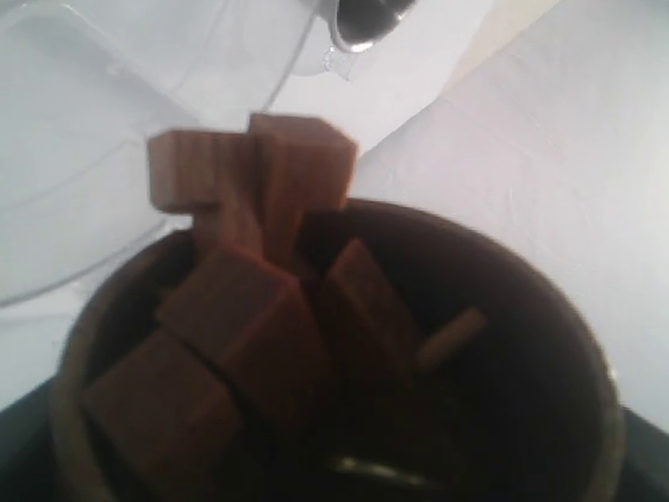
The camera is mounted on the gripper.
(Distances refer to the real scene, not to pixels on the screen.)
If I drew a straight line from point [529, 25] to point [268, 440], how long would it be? 1.566 m.
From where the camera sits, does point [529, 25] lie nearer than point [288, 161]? No.
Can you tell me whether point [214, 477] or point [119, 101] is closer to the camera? Point [214, 477].
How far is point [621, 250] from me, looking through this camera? 1.091 m.
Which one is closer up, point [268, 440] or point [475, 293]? Point [268, 440].
